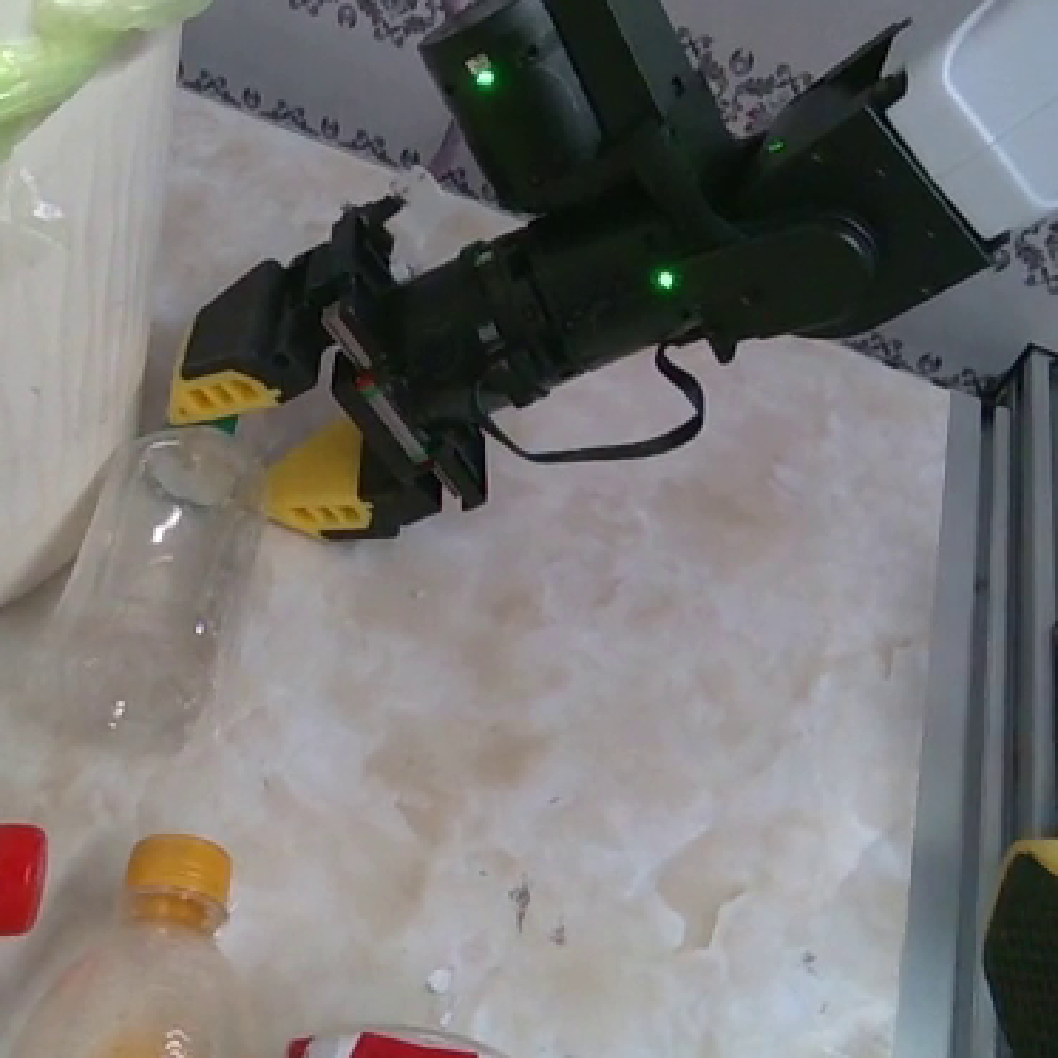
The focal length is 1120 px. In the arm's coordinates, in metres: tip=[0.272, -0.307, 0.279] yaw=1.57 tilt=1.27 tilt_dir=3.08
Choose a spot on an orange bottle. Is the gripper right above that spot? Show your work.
Orange bottle: pixel (148, 982)
Going straight down, the gripper lands: below the image
Error right in the image ≈ -0.035 m
Error up in the image ≈ 0.076 m
Image right, in the arm's axes = (cos(yaw), sin(yaw)) = (cos(1.57), sin(1.57)) = (0.001, 1.000)
Image up, in the arm's axes = (-sin(yaw), cos(yaw)) = (-1.000, 0.001)
Move = error right × image right + error up × image up = -0.035 × (0.001, 1.000) + 0.076 × (-1.000, 0.001) = (-0.076, -0.035) m
Goal = tip + move = (0.272, -0.307) + (-0.076, -0.035) = (0.196, -0.342) m
Distance to move = √((-0.076)² + (-0.035)²) = 0.084 m
Lined up (within 0.02 m)? 0.084 ≥ 0.02, so no
